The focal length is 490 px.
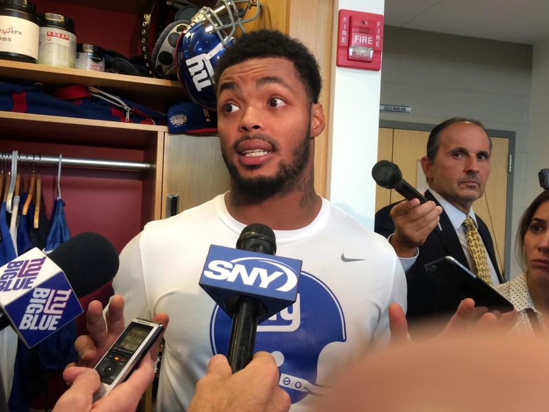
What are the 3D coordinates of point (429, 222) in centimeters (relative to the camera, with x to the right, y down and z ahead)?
(39, 4, 121)

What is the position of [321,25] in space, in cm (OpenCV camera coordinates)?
(14, -53, 143)

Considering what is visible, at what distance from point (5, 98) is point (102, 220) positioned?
0.70 m

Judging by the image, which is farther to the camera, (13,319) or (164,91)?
(164,91)

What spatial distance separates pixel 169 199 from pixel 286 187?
85cm

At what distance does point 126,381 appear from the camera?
639mm

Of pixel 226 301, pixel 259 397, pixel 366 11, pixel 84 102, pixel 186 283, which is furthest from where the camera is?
pixel 84 102

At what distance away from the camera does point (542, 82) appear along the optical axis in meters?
3.72

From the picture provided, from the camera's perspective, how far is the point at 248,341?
1.83 feet

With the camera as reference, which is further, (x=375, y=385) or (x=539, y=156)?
(x=539, y=156)

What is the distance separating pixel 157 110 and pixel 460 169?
4.33 ft

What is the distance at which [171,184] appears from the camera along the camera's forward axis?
190 centimetres

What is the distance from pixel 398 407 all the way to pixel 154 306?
920 millimetres

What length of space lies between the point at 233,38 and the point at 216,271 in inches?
47.6

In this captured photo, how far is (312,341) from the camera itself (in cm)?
103

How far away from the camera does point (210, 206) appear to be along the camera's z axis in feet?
4.04

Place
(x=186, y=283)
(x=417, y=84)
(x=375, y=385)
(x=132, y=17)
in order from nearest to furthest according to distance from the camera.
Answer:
(x=375, y=385), (x=186, y=283), (x=132, y=17), (x=417, y=84)

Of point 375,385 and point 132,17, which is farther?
point 132,17

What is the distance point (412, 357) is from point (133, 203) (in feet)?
7.15

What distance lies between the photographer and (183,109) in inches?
73.8

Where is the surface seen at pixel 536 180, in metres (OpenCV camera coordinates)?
(2.04, -0.20, 3.74)

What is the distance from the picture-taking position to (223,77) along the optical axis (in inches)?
47.0

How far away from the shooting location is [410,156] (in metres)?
3.60
